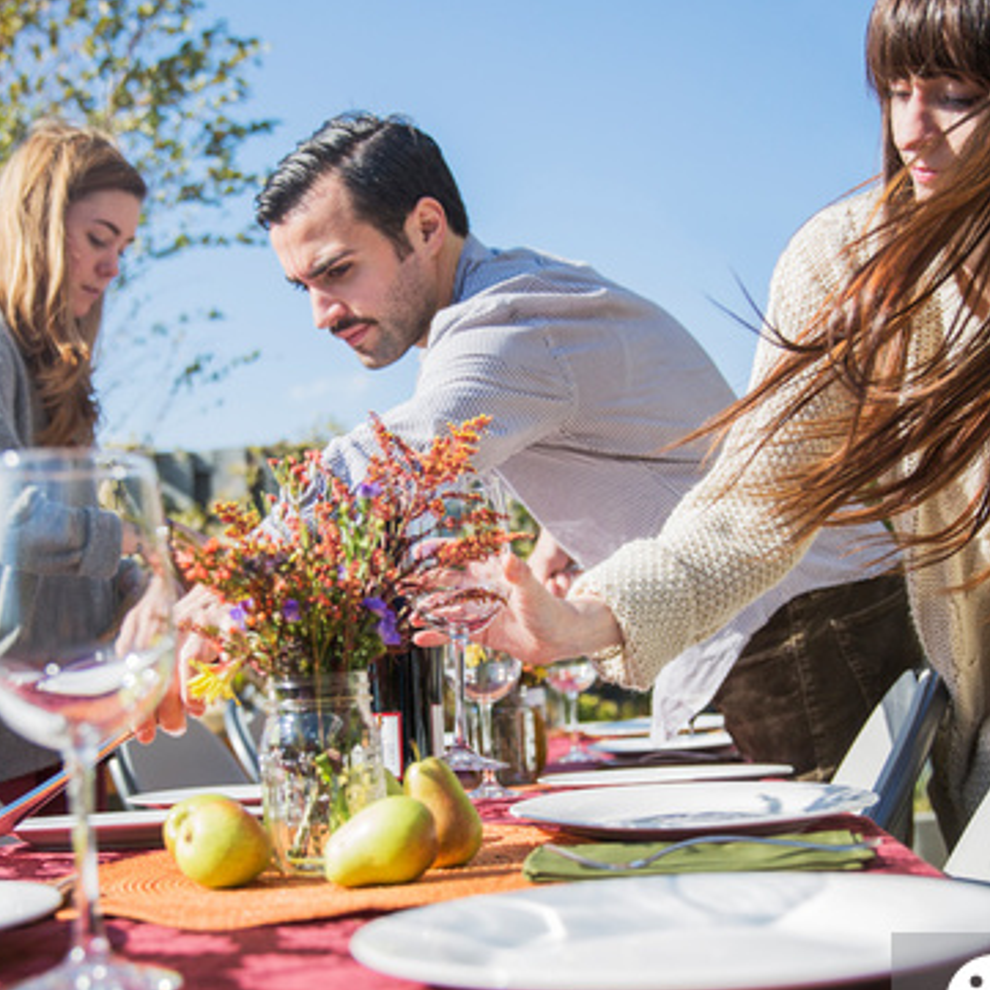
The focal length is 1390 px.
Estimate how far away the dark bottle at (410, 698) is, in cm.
164.4
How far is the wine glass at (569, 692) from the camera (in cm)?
358.3
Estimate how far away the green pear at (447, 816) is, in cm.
124.9
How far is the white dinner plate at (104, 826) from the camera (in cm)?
161.1
